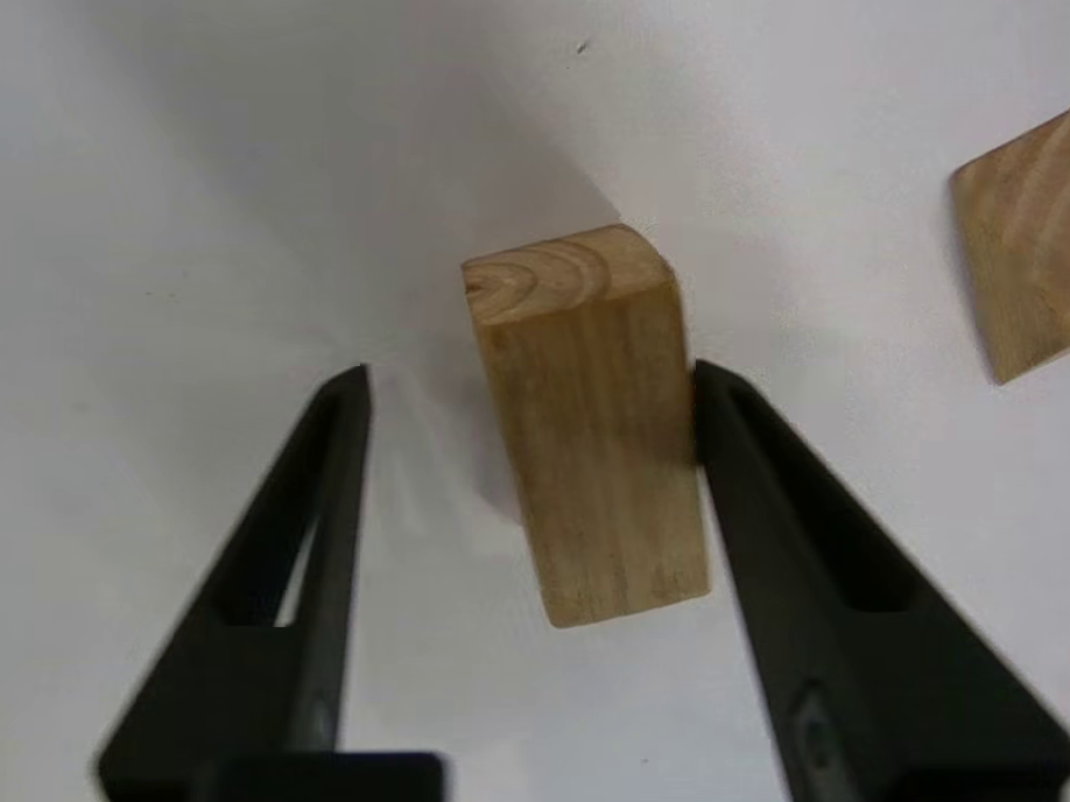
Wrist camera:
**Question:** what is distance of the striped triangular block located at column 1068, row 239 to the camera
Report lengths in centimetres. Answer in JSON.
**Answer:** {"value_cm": 12.2}

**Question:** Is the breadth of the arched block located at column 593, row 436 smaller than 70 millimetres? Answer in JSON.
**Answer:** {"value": true}

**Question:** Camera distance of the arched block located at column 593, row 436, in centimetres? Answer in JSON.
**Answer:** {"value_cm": 12.0}

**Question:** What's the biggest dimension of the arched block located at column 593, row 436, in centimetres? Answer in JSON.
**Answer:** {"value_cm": 6.8}

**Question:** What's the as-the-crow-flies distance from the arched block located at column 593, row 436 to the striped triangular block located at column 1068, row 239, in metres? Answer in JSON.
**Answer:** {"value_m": 0.085}

